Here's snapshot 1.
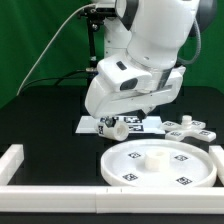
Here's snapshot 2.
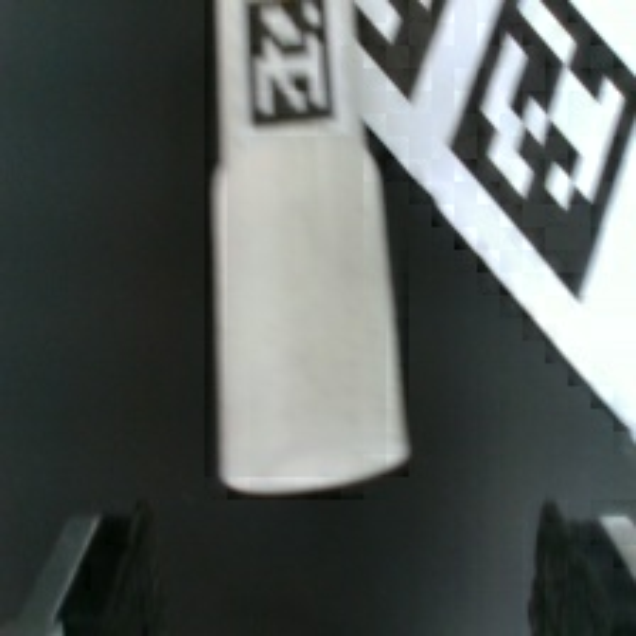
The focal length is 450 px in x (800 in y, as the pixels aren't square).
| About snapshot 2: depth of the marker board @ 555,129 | 0.14m. |
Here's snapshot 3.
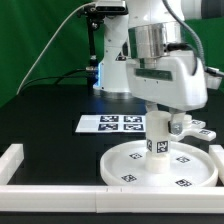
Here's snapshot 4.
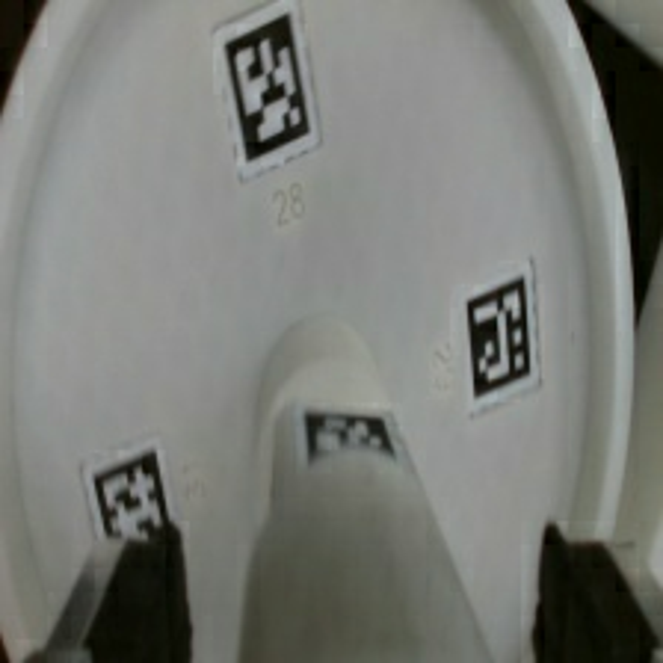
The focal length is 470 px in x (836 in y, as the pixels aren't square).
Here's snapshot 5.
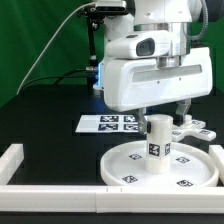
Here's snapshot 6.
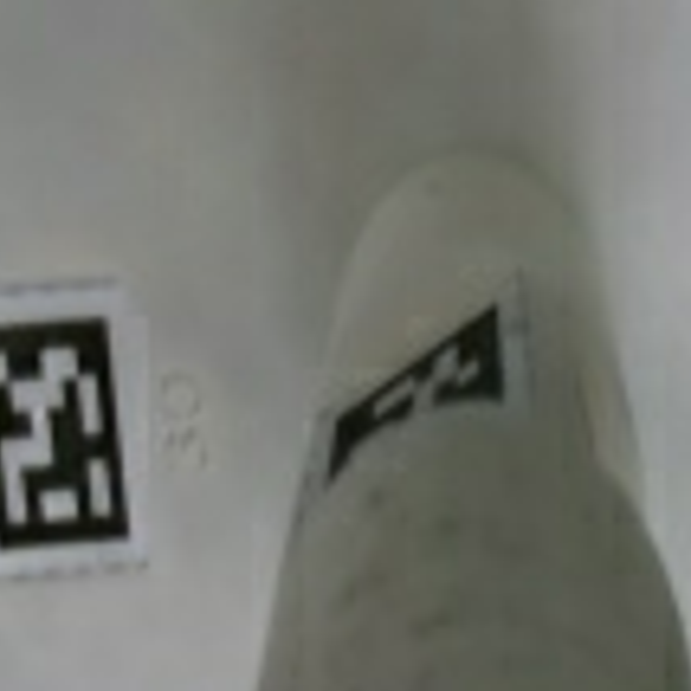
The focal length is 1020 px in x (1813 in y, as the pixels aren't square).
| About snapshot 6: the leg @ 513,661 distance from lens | 0.07m. |
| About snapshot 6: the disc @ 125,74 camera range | 0.15m. |
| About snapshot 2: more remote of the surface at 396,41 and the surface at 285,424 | The surface at 396,41. |
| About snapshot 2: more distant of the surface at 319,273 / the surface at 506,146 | The surface at 506,146. |
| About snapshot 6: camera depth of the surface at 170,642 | 0.16m. |
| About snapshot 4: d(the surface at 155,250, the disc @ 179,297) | 0.01m. |
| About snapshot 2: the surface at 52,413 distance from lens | 0.13m. |
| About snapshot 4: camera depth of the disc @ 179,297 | 0.15m. |
